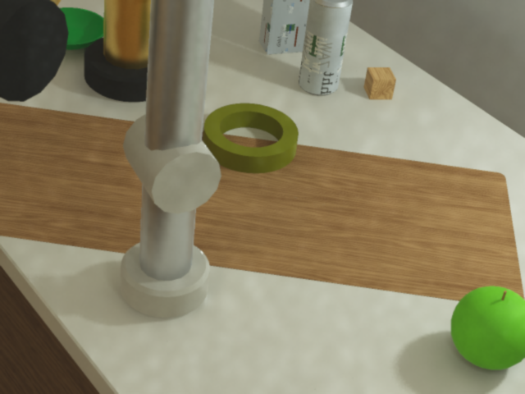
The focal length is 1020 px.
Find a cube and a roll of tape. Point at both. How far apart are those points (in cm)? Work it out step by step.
Cube: pixel (380, 83), depth ≈ 131.9 cm
Roll of tape: pixel (251, 155), depth ≈ 116.4 cm
Gap across the image ≈ 19.3 cm
Depth gap = 131.9 - 116.4 = 15.5 cm
Straight-line distance = √(gap across the image² + depth gap²) = √(19.3² + 15.5²) = 24.8 cm
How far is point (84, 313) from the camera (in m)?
0.97
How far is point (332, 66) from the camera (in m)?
1.30
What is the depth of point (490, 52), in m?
1.50
